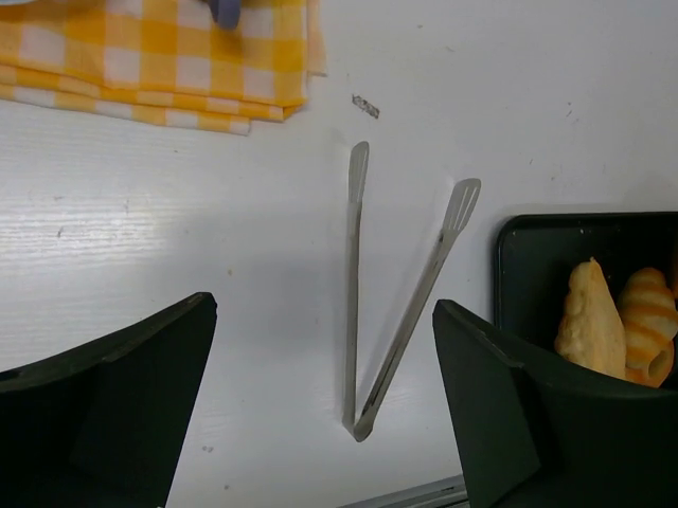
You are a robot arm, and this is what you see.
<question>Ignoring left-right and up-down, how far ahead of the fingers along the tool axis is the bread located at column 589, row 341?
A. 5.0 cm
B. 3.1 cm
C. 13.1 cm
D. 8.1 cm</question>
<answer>C</answer>
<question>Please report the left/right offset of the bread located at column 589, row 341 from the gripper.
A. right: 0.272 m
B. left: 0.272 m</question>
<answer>A</answer>
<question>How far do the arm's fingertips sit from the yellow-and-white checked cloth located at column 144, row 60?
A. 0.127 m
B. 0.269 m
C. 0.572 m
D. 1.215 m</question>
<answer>B</answer>
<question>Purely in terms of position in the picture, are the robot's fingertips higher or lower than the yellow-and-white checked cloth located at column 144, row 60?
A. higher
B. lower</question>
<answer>B</answer>
